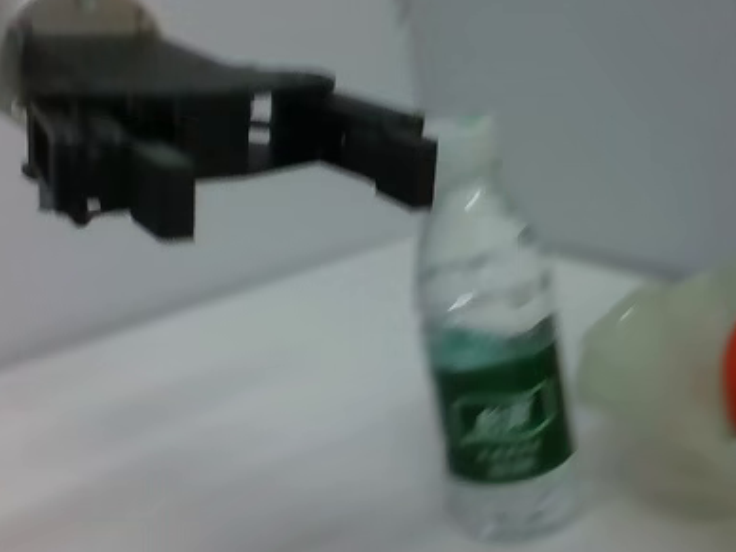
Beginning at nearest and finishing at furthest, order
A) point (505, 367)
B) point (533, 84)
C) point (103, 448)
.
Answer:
1. point (505, 367)
2. point (103, 448)
3. point (533, 84)

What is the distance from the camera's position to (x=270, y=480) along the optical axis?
607 mm

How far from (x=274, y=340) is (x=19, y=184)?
0.232m

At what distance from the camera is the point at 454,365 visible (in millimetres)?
477

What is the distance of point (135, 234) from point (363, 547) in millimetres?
473

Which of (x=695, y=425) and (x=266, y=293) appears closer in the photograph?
(x=695, y=425)

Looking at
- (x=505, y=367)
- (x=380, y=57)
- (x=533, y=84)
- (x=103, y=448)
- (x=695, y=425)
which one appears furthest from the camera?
(x=380, y=57)

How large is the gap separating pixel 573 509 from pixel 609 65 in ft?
1.206

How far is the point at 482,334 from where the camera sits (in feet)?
1.541

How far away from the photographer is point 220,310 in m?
0.924

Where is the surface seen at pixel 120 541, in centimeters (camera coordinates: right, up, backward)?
(-11.9, -12.8, -58.0)

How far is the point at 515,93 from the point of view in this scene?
875 millimetres

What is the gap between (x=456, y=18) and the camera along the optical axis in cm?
91.6

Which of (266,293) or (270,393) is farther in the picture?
(266,293)

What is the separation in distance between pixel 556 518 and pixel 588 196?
38.0 centimetres

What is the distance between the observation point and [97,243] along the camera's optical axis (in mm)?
919

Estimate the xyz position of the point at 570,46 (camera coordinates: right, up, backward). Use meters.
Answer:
(0.143, 0.163, -0.799)

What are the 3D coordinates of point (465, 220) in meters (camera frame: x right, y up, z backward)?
(0.040, 0.023, -0.471)

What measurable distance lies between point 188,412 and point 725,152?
0.368 meters

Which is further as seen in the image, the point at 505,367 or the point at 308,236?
the point at 308,236

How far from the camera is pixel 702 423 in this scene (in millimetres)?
544

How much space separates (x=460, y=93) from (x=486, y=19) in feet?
0.267

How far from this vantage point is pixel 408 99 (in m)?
1.005
